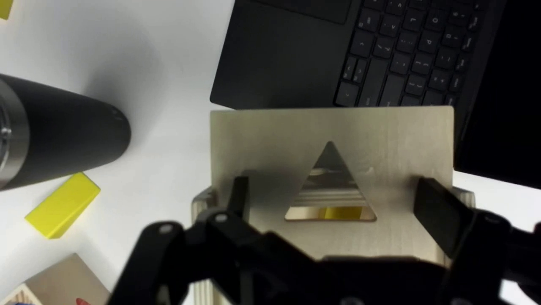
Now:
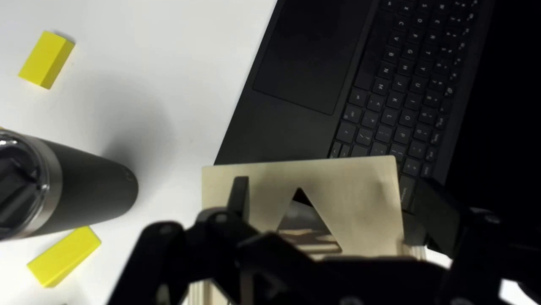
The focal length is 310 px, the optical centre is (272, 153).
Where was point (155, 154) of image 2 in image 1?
[144, 89]
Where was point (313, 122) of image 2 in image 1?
[323, 36]
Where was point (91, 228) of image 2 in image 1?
[86, 174]
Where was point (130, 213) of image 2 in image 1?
[127, 155]
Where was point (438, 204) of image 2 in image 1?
on the gripper
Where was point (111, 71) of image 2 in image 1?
out of view
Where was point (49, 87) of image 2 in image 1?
[6, 16]
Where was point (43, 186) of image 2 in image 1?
[2, 129]
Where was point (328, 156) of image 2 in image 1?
[342, 75]
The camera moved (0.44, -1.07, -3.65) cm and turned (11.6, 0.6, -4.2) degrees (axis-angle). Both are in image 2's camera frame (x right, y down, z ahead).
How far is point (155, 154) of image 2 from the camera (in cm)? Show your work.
Same point in image 1: (144, 89)
Lens distortion: small
With the camera's turn undone = (144, 89) rotated by (-11.6, -0.6, 4.2) degrees = (146, 143)
Parallax in y = 143 - 154 = -11 px
Pixels from centre = 143 - 153 = -10 px
Depth = (focal length * move down - pixels from centre * move ahead) / parallax = (310 * (-1.07) - (-10) * (-3.65)) / (-11) = (-331.7 - 36.5) / (-11) = -368.2 / (-11) = 33.5 cm
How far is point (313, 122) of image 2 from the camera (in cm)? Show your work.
Same point in image 1: (323, 36)
Lens distortion: small
With the camera's turn undone = (323, 36) rotated by (-11.6, -0.6, 4.2) degrees = (323, 107)
Parallax in y = 107 - 122 = -15 px
Pixels from centre = 107 - 153 = -46 px
Depth = (focal length * move down - pixels from centre * move ahead) / parallax = (310 * (-1.07) - (-46) * (-3.65)) / (-15) = (-331.7 - 167.9) / (-15) = -499.6 / (-15) = 33.3 cm
